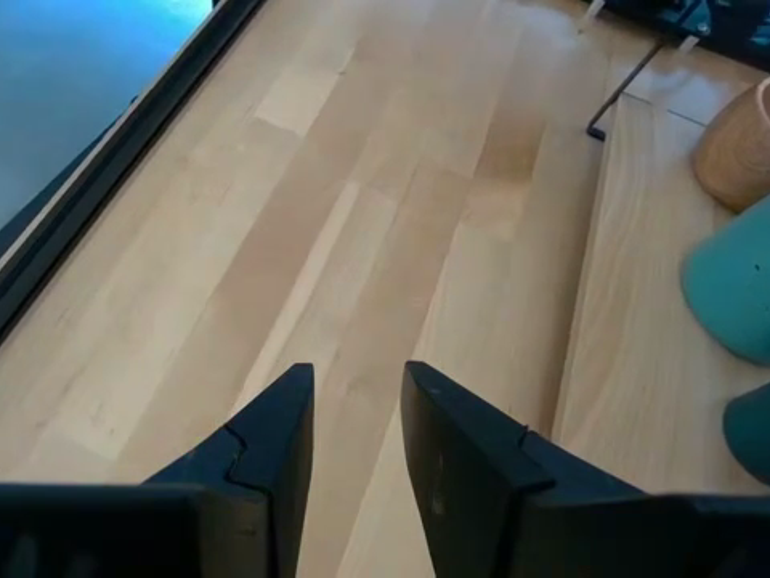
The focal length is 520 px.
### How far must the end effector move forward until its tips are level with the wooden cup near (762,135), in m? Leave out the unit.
0.277

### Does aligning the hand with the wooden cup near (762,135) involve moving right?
Yep

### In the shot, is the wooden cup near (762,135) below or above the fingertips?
Above

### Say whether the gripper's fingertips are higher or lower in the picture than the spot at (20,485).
Higher

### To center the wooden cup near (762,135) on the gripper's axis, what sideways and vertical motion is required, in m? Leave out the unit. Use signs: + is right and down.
[0.301, -0.037]

